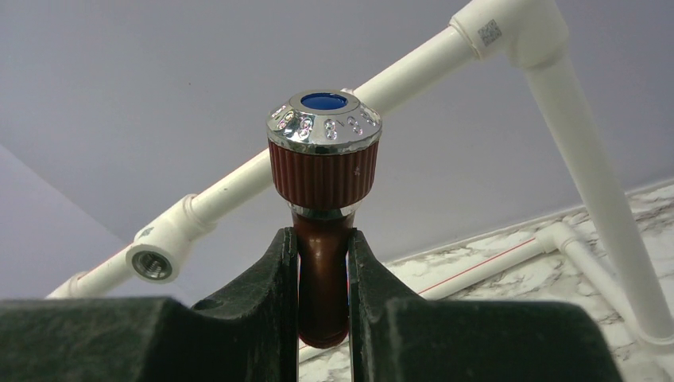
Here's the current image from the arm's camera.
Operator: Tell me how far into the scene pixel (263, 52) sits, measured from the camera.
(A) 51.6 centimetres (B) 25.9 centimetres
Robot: A
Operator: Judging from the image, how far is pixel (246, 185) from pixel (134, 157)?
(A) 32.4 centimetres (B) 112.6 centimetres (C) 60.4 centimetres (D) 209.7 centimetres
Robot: C
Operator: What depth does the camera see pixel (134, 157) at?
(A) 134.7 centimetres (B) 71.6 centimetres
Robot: B
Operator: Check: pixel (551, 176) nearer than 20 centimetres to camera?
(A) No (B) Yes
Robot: A
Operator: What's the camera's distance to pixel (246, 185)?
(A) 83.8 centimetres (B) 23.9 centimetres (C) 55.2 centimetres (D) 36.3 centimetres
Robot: B
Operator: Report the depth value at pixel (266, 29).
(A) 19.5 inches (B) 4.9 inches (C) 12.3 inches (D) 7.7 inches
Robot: A
